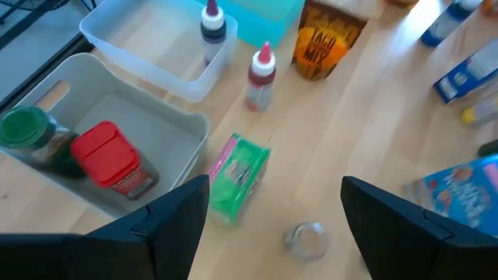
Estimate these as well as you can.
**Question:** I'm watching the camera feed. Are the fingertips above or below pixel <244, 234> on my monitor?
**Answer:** above

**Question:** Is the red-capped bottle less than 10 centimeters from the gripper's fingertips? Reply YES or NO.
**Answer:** NO

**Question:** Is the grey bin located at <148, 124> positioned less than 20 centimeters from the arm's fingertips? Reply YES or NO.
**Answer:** NO

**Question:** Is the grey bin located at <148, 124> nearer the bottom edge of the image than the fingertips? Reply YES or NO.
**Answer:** NO

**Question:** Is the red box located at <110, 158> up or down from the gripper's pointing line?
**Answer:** down

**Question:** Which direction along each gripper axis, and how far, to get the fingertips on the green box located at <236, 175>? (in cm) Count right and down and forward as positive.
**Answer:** (-2.3, 4.3, 9.4)

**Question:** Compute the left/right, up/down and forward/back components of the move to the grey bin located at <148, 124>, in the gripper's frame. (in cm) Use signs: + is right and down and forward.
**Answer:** (-15.7, 4.2, 24.7)

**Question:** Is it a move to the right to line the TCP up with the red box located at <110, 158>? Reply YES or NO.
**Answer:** NO

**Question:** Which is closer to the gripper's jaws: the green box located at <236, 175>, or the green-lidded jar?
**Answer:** green box

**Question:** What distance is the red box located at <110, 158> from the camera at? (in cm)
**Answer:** 25.1

